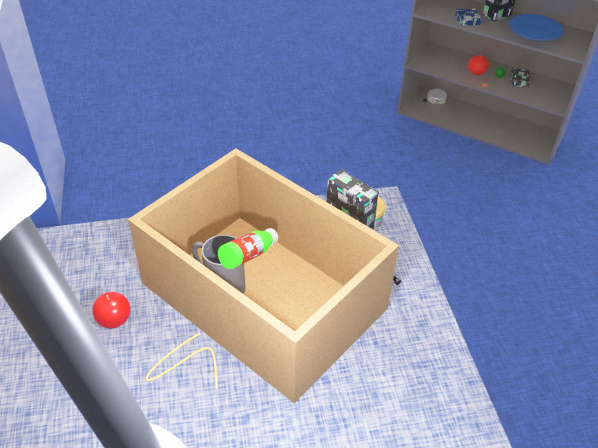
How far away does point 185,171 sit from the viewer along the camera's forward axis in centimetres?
273.6

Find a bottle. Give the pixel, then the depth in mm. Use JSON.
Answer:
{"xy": [246, 247], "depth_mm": 1141}

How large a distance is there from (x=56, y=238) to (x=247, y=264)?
390 millimetres

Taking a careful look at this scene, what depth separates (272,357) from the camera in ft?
3.493

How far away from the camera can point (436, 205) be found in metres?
2.621

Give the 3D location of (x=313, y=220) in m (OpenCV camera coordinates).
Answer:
(0.026, -0.006, 1.229)

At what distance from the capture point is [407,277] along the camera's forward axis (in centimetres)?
129.8

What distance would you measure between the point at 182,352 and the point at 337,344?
0.268 metres

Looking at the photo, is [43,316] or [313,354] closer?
[43,316]

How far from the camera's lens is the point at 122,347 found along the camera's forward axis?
3.857 ft

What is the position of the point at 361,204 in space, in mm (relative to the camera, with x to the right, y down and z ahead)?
(112, -35, 1212)

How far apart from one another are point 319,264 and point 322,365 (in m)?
0.234

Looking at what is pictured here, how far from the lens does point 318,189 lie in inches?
105.25

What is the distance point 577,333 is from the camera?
2204 mm

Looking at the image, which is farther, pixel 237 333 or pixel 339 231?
pixel 339 231

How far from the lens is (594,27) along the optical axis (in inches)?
102.51

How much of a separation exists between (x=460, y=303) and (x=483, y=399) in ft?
3.915
